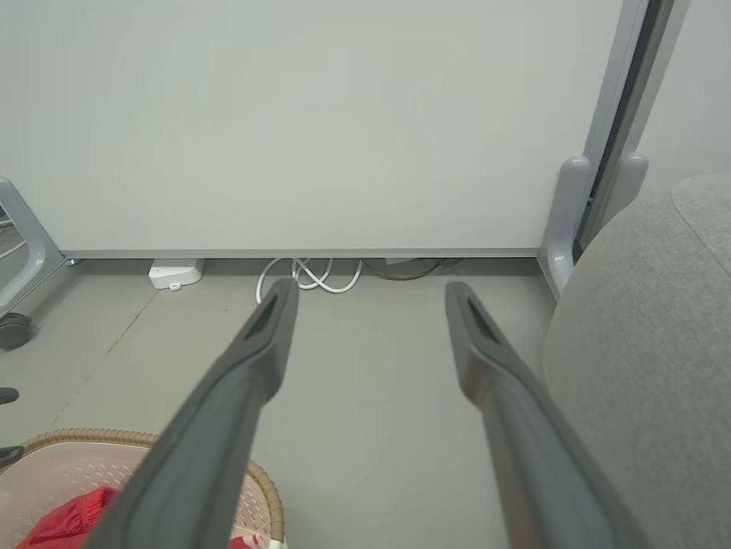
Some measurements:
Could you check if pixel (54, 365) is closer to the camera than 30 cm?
no
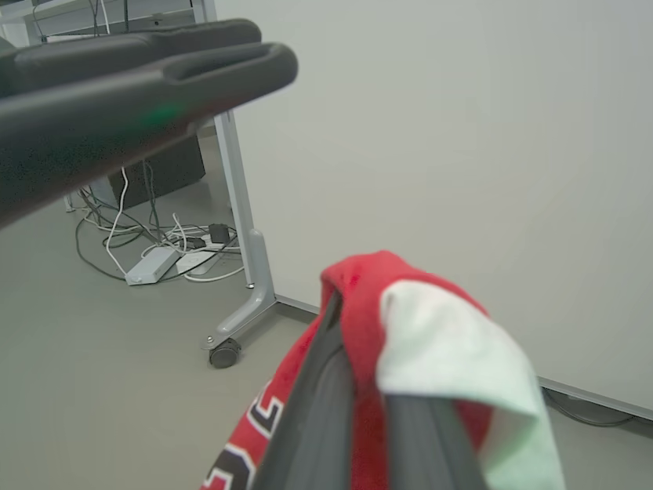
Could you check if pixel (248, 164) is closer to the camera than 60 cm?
no
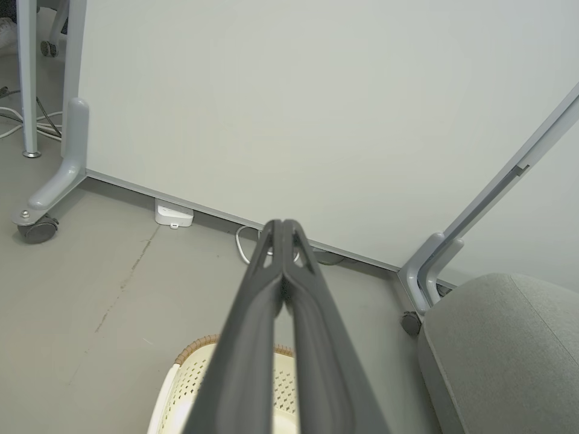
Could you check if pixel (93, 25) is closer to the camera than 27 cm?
no
